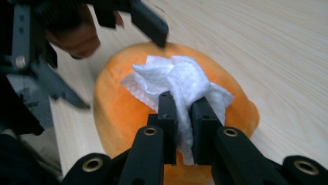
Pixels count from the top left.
What's the depth to the crumpled white wipe at (182, 82)? (in centimetres) Roughly is fine.
It's roughly 9 cm from the lens.
Where along the depth axis is the surface at (324, 95), counting from the camera? (in centimetres) Roughly is fine.
It's 19 cm away.
With the surface at (309, 121) as zero, what's the depth of the surface at (196, 47)? (in centimetres) Roughly is fine.
That's about 10 cm.
closer to camera: the surface at (135, 42) or the surface at (186, 153)?
The surface at (186, 153) is nearer.
How far is the surface at (177, 57) to the surface at (324, 95)? (in centimetres) Roughly is fine.
Somewhere around 20 cm.
is the surface at (289, 139) behind the surface at (177, 57) depth-wise
(Y/N)
Y
Please compute the straight-line distance between the crumpled white wipe at (182, 82) and the surface at (135, 42). (in centimetres) Roughly is fine.
Roughly 24 cm in a straight line.
